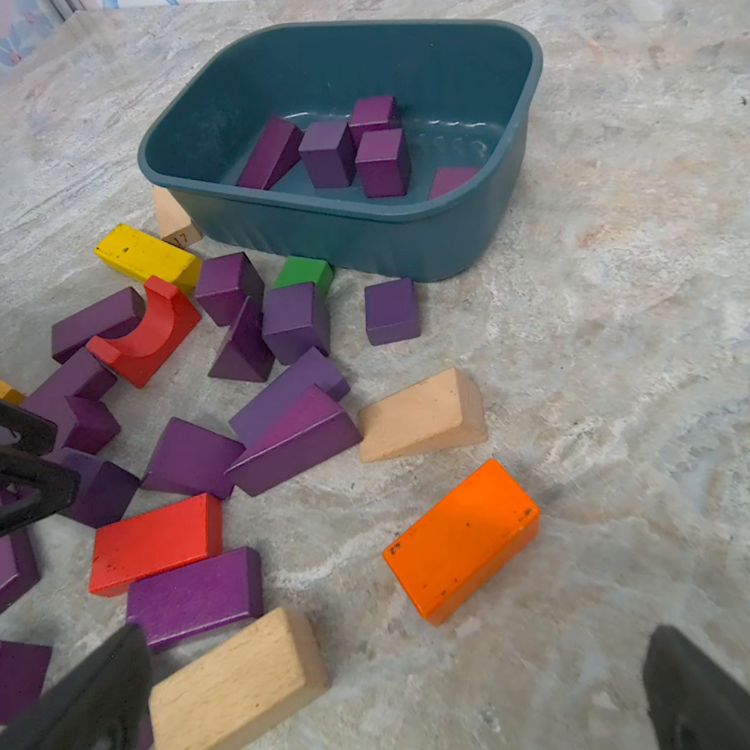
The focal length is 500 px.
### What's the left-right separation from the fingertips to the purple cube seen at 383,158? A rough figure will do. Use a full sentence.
The left/right gap between the gripper fingers and the purple cube seen at 383,158 measures 2 centimetres to the left.

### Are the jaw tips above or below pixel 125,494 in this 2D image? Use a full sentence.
In the 2D image, the jaw tips are below pixel 125,494.

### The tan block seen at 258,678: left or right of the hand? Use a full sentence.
To center on the tan block seen at 258,678, the arm must translate left.

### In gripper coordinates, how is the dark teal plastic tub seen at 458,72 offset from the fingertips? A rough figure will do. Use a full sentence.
To touch the dark teal plastic tub, the robot must shift its gripper 3 centimetres to the right, 10 centimetres up and 33 centimetres forward.

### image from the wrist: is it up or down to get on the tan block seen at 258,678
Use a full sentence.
Seen from the hand camera, aiming at the tan block seen at 258,678 calls for a shift down.

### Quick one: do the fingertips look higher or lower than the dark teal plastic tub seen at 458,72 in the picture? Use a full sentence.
In the picture, the fingertips appear lower than the dark teal plastic tub seen at 458,72.

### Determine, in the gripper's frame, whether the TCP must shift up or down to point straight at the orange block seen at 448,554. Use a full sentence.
In the end effector's frame, pointing straight at the orange block seen at 448,554 requires the gripper to move down.

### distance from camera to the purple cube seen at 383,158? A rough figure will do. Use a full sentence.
Looking through the camera, the purple cube seen at 383,158 is about 35 centimetres away.

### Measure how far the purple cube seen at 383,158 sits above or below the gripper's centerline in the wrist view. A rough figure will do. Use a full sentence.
To line the gripper up with the purple cube seen at 383,158 in its own frame, it must move 5 centimetres up.

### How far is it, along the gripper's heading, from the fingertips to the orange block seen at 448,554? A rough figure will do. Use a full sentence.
For the fingertips to be even with the orange block seen at 448,554, the arm must advance 10 centimetres.

